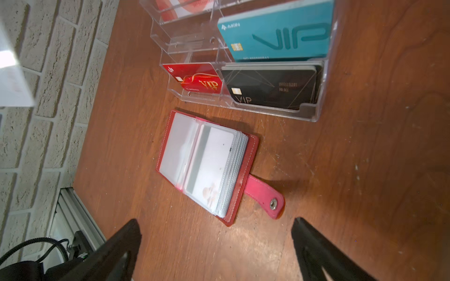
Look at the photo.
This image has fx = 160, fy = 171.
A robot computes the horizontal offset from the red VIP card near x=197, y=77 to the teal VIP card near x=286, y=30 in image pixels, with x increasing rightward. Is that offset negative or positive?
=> Positive.
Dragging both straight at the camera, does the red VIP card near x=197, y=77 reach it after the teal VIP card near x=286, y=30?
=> Yes.
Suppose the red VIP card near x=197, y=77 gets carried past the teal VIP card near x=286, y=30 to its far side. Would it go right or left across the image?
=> Right.
